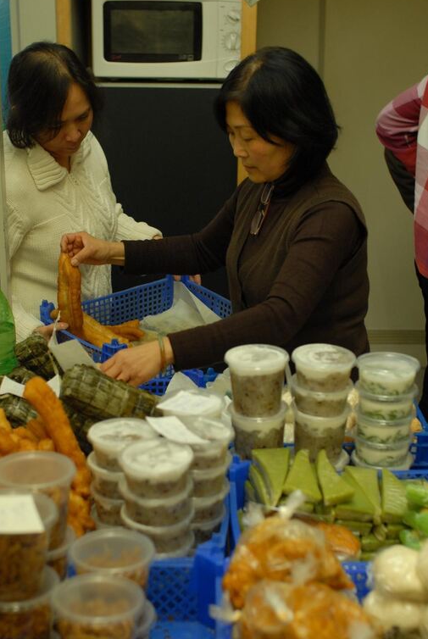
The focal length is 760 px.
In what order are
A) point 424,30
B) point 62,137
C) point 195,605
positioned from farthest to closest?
point 424,30, point 62,137, point 195,605

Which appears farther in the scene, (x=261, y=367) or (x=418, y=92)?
(x=418, y=92)

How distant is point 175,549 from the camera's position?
1.14m

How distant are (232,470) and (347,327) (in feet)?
2.23

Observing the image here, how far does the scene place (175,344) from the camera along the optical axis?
1574 mm

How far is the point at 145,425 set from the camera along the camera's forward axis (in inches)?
48.3

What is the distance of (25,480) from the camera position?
1083 millimetres

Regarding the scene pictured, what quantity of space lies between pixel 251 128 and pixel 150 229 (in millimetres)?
898

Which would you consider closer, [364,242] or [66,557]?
[66,557]

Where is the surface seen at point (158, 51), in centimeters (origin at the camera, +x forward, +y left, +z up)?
(320, 23, 112)

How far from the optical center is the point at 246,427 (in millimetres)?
1390

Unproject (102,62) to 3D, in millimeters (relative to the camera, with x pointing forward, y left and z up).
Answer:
(3190, 463, 1073)

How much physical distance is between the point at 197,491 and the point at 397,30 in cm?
347

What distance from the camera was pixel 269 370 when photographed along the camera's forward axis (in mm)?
1335

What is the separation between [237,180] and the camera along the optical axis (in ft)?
10.8

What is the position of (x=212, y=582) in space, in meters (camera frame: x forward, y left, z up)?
(1.10, 0.00, -0.38)

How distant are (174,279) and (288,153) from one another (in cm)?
78

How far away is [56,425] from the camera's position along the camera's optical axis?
1.33m

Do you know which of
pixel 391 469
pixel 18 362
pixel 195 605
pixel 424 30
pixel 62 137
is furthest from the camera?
pixel 424 30

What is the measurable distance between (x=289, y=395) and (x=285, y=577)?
2.29 ft

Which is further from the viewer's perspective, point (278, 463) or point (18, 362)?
point (18, 362)

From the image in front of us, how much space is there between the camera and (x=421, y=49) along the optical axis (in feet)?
13.2

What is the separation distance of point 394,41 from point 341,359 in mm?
3135
